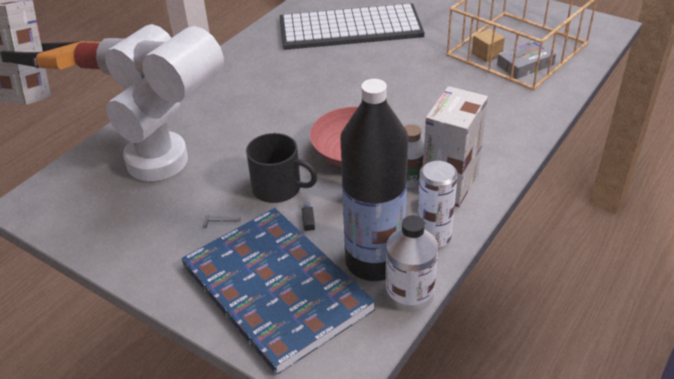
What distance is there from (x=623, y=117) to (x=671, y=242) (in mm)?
448

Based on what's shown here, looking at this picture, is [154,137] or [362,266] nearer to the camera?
[362,266]

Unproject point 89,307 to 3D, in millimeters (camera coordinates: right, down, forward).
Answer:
(-740, 355, 2220)

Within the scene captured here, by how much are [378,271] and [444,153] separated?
21.1 centimetres

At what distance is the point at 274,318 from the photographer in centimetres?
101.1

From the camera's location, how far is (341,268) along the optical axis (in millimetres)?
1101

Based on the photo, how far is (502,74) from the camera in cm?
145.1

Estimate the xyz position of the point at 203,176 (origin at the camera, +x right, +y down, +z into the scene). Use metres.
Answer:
(-0.228, -0.022, 1.267)

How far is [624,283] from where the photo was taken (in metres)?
2.219

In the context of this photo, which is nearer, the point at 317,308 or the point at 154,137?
the point at 317,308

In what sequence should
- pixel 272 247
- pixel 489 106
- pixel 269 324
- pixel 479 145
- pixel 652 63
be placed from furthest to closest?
1. pixel 652 63
2. pixel 489 106
3. pixel 479 145
4. pixel 272 247
5. pixel 269 324

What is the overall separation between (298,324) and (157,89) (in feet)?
1.311

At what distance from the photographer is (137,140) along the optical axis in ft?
3.958

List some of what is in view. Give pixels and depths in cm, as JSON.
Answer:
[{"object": "can", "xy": [438, 199], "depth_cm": 105.3}, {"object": "hex key", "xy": [219, 219], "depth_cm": 118.0}, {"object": "box", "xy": [456, 135], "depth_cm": 109.8}, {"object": "mug", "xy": [277, 175], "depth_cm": 117.3}]

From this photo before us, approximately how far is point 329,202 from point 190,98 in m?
0.409

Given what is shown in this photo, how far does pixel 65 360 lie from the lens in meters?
2.083

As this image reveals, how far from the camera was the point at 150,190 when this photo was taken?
4.084ft

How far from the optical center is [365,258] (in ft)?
3.444
